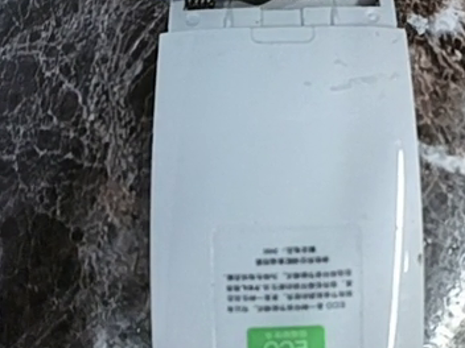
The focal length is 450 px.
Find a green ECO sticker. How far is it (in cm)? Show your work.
Pixel: (297, 342)
Edge pixels: (247, 345), (324, 342)
Span in pixels = √((324 − 247)² + (345 − 342)²) = 77 px
Physical span ≈ 1.5 cm
Depth = focal length × physical span / span in pixels = 450 × 1.5 / 77 = 8.8 cm
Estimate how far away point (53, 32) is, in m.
0.112
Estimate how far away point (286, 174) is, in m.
0.088
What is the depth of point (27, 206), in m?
0.104
